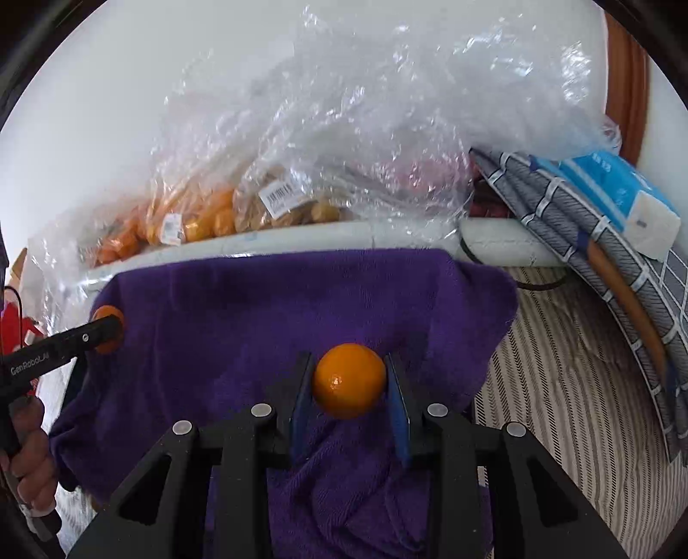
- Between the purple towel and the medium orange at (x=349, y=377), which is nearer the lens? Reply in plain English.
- Should be the medium orange.
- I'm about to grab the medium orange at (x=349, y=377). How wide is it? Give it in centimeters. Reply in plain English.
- Roughly 2.8 cm.
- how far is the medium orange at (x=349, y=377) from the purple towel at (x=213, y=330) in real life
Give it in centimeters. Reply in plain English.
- Roughly 12.8 cm.
